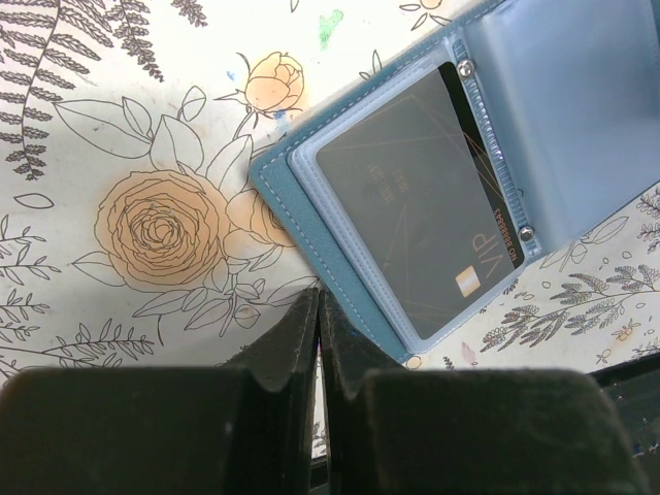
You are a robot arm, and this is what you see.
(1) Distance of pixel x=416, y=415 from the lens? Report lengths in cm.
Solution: Approximately 3.2 centimetres.
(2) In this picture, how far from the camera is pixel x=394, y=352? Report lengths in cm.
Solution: Close to 16.0 centimetres.
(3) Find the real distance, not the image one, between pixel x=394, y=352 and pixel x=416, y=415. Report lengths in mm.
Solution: Close to 132 millimetres.
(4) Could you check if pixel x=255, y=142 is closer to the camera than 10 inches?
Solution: yes
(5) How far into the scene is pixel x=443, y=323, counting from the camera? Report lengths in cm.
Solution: Estimated at 15.8 centimetres.
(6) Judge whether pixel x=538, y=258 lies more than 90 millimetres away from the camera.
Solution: yes
